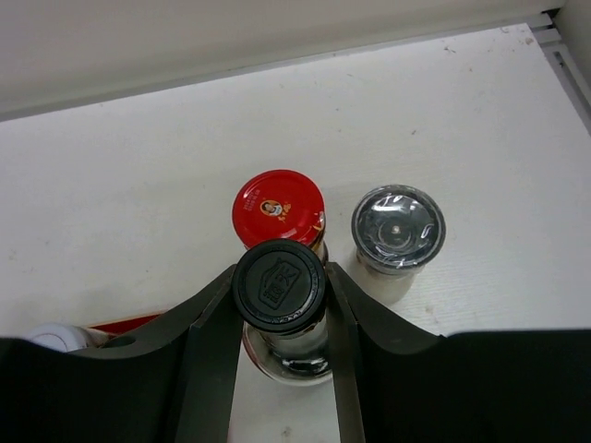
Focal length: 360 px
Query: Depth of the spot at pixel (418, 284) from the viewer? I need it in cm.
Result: 35.6 centimeters
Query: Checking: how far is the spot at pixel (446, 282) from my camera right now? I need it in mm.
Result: 354 millimeters
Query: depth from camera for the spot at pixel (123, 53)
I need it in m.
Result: 0.466 meters
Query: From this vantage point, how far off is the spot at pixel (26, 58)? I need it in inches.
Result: 18.0 inches
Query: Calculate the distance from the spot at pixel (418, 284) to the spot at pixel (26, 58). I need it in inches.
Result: 21.5 inches
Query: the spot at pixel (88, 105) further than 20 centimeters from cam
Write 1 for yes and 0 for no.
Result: 1
